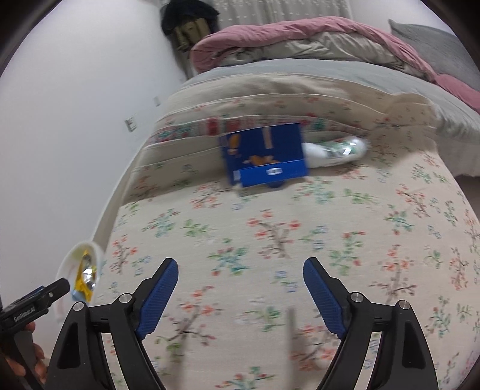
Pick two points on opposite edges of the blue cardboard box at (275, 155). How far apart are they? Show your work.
Physical size: about 9.9 cm
Endpoints: (226, 165), (303, 151)
Apparent size = sqrt((303 - 226)^2 + (165 - 151)^2) = 78 px
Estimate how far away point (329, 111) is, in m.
0.212
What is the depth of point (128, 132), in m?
0.916
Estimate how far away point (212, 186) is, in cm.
25.4
